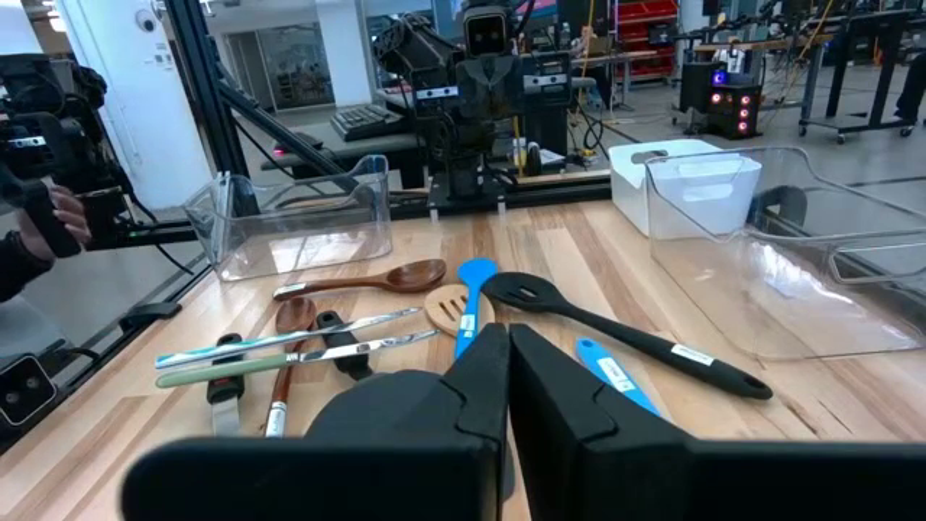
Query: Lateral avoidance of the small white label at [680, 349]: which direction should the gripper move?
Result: Left.
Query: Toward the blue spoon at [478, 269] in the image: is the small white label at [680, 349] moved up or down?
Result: Up.
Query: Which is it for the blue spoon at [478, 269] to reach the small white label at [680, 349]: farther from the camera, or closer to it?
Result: Closer.
